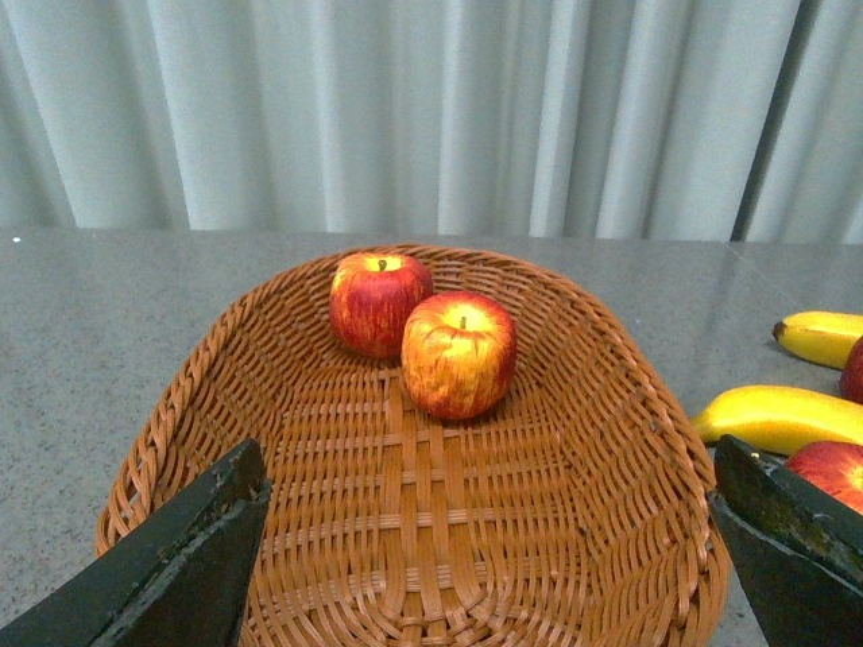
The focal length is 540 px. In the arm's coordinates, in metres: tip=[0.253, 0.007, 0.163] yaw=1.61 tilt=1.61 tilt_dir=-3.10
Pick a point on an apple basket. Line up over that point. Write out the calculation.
Apple basket: at (544, 519)
Going straight down, the gripper lands: below the picture
Error right in the picture ~ 0.049 m
Error up in the picture ~ 0.107 m
Picture right, in the arm's axes = (cos(yaw), sin(yaw)) = (cos(1.61), sin(1.61)) = (-0.039, 0.999)
Picture up, in the arm's axes = (-sin(yaw), cos(yaw)) = (-0.999, -0.039)
Move = error right * picture right + error up * picture up = 0.049 * (-0.039, 0.999) + 0.107 * (-0.999, -0.039) = (-0.109, 0.045) m
Goal = tip + move = (0.253, 0.007) + (-0.109, 0.045) = (0.144, 0.052) m
Distance to move = sqrt((-0.109)**2 + 0.045**2) = 0.118 m
Lined up to begin with (within 0.02 m)? 0.118 >= 0.02, so no
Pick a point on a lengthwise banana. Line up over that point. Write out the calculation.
Lengthwise banana: at (823, 337)
Going straight down, the gripper lands: below the picture
Error right in the picture ~ 0.286 m
Error up in the picture ~ 0.266 m
Picture right, in the arm's axes = (cos(yaw), sin(yaw)) = (cos(1.61), sin(1.61)) = (-0.039, 0.999)
Picture up, in the arm's axes = (-sin(yaw), cos(yaw)) = (-0.999, -0.039)
Move = error right * picture right + error up * picture up = 0.286 * (-0.039, 0.999) + 0.266 * (-0.999, -0.039) = (-0.277, 0.275) m
Goal = tip + move = (0.253, 0.007) + (-0.277, 0.275) = (-0.024, 0.282) m
Distance to move = sqrt((-0.277)**2 + 0.275**2) = 0.390 m
Lined up to begin with (within 0.02 m)? 0.390 >= 0.02, so no
